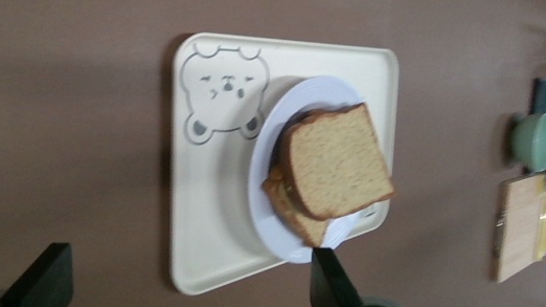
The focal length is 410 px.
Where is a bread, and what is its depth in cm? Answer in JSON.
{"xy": [332, 160], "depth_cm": 43.5}
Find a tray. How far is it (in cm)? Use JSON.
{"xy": [229, 78], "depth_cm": 42.8}
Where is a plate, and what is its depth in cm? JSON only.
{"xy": [324, 92], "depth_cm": 47.5}
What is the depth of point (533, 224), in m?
1.025
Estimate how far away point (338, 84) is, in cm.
48.5
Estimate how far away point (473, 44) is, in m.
0.764
